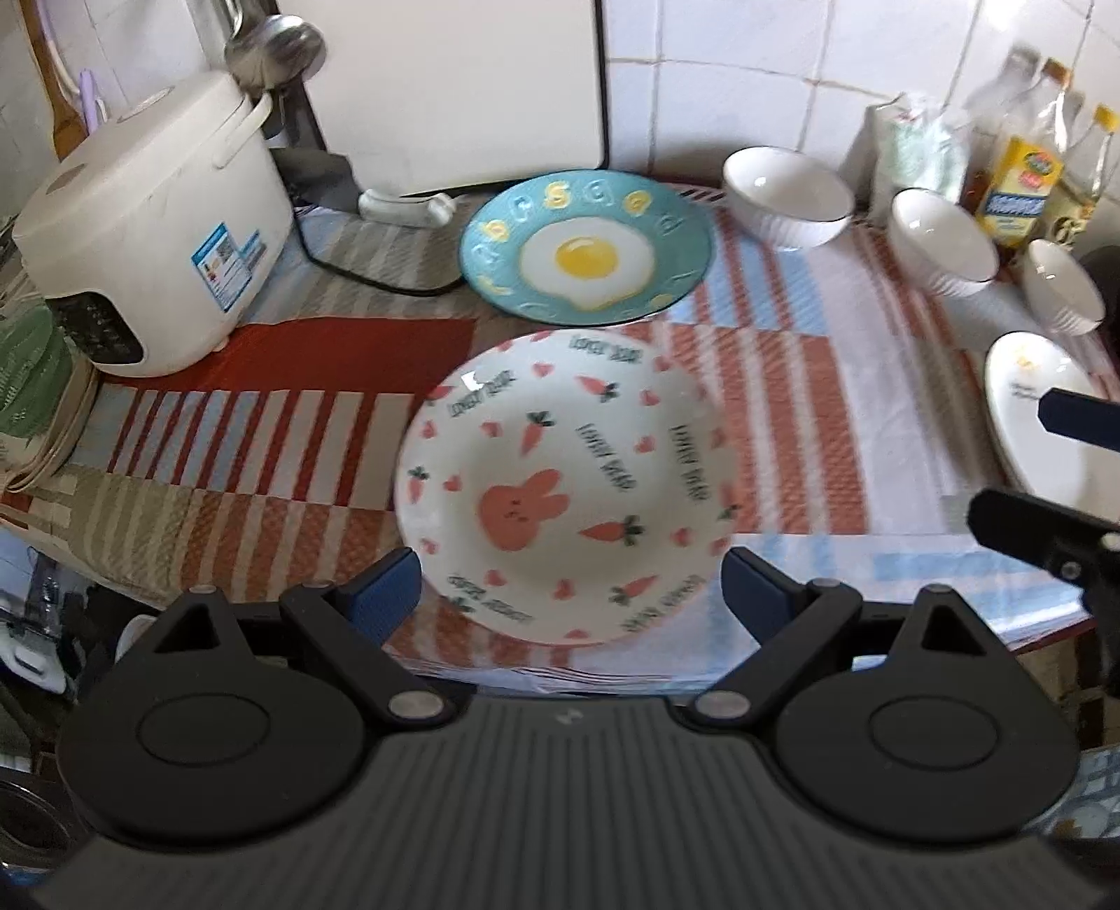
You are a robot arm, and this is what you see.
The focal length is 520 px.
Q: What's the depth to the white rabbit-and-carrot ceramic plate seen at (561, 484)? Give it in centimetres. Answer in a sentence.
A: I'd say 31.4 centimetres.
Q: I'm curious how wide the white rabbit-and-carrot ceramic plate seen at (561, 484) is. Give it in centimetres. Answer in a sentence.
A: It's about 19.4 centimetres across.
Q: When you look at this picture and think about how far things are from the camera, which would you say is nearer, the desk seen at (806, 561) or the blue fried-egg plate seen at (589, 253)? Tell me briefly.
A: Closer: the desk
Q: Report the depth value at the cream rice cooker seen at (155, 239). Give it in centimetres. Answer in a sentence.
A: The depth is 27.4 centimetres.
